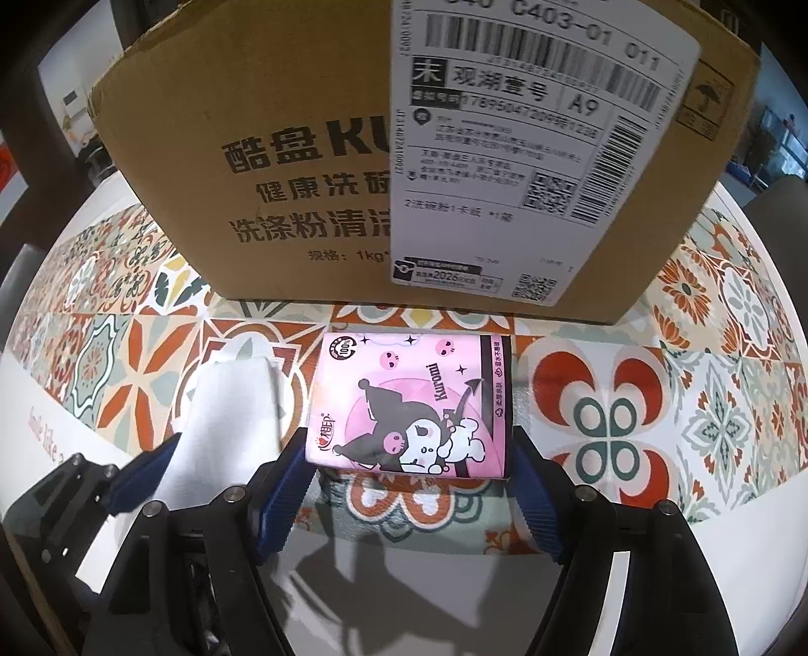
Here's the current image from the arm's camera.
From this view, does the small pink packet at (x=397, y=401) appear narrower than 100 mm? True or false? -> True.
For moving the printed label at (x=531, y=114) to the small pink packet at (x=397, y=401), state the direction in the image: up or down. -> Down.
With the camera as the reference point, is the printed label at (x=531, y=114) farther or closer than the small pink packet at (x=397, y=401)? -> Closer.
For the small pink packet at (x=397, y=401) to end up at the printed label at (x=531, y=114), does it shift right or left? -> Right.
